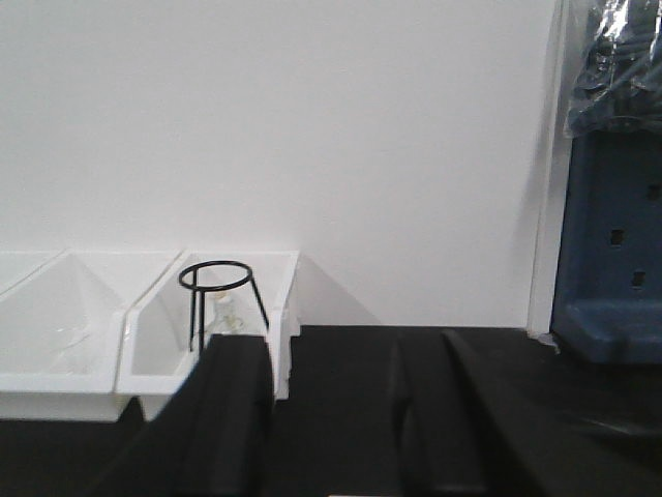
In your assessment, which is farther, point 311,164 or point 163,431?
point 311,164

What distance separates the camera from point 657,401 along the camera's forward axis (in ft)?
1.81

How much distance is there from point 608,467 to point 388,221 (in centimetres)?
61.0

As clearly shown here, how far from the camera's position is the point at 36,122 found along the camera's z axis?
25.61 inches

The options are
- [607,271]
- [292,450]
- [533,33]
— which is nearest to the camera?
[292,450]

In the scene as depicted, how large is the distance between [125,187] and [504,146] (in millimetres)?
486

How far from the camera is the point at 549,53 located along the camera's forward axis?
604 millimetres

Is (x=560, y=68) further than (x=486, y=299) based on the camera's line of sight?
No

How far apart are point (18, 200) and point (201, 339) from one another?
0.35 m

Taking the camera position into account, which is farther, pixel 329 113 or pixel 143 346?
pixel 329 113

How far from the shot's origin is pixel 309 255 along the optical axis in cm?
69.2

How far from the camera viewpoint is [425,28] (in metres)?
0.60

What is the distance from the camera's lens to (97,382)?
0.49 m

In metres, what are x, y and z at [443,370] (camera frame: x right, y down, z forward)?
(0.021, 0.025, 0.094)

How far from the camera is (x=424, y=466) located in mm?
72

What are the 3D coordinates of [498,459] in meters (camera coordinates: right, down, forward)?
(0.023, 0.031, 0.071)

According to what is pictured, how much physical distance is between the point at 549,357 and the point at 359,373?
0.776 ft

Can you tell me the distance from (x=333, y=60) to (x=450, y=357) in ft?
1.85

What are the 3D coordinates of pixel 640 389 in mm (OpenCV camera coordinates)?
(342, 174, 569)

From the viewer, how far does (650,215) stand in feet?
2.05

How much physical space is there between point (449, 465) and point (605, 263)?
662 mm

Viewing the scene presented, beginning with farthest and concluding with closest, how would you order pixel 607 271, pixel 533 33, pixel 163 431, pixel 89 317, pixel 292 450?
pixel 89 317, pixel 607 271, pixel 533 33, pixel 292 450, pixel 163 431

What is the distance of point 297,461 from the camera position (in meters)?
0.48
